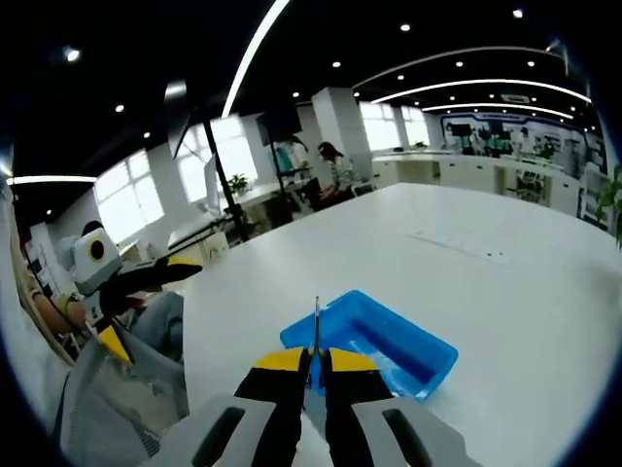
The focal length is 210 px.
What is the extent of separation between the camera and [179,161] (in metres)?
3.306

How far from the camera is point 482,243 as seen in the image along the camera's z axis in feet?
1.186

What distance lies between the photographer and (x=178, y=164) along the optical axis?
3.321 metres

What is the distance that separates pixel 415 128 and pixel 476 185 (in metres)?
5.076

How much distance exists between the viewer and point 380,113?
4750 millimetres

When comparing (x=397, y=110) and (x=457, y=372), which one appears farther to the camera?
(x=397, y=110)

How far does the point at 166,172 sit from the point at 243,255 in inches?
163.77

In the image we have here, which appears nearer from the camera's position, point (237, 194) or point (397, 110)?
point (237, 194)

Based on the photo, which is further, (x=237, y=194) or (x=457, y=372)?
(x=237, y=194)

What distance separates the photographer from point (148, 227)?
328.6 centimetres

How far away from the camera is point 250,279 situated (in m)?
0.478

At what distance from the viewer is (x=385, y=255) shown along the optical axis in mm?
435

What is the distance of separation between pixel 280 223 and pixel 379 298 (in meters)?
2.760

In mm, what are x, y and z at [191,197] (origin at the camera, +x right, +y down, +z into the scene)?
(-2541, -1072, 3653)

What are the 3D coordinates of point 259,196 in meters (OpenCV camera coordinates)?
(-0.571, -0.567, 2.082)

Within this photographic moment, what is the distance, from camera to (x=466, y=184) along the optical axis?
190.6cm

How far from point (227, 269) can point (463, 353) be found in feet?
1.905

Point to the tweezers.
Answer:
(316, 322)
